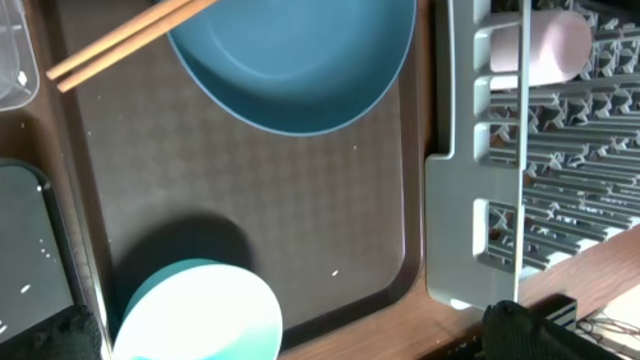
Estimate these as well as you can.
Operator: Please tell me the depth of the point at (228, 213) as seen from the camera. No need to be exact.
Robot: 33 cm.
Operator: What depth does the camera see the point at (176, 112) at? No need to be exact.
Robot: 29 cm.
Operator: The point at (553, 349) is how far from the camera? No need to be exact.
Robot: 7 cm.
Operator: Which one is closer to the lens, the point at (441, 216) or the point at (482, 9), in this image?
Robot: The point at (482, 9).
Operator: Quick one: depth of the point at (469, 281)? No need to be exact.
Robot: 42 cm.
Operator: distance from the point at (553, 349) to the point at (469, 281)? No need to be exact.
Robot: 37 cm.
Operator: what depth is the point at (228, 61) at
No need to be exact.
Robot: 30 cm.
